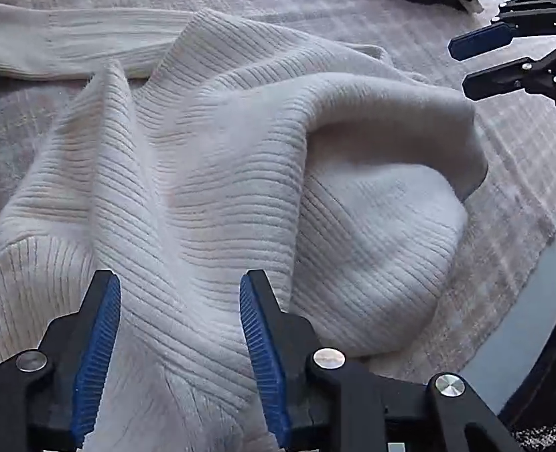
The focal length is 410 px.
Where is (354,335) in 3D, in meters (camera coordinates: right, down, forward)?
(0.041, 0.056, 0.206)

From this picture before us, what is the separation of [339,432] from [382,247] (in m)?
0.15

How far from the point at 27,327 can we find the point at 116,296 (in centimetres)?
7.6

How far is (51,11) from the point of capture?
23.5cm

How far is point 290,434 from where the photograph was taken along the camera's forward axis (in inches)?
2.77

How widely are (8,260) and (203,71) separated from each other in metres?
0.14

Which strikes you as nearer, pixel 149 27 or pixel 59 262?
pixel 59 262

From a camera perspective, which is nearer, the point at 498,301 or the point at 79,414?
the point at 79,414

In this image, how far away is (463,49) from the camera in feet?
0.87

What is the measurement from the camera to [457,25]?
1.674ft

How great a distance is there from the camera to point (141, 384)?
0.440 ft

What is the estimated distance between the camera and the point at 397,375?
0.25 m

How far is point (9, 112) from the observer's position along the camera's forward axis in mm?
206

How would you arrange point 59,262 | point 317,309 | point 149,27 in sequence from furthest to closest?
point 149,27
point 317,309
point 59,262

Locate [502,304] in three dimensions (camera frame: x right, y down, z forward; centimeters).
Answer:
(20.0, 7.3, 32.0)

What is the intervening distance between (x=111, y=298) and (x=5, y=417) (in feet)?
0.17

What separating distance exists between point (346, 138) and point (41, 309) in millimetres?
164

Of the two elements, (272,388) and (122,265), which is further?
(122,265)

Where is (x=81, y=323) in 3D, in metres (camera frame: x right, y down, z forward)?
(-0.044, 0.024, 0.086)

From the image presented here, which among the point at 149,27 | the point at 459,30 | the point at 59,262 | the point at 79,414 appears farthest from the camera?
the point at 459,30

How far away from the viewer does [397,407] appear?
76 millimetres

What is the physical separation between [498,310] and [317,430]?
12.12 inches

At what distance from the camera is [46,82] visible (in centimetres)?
22.4
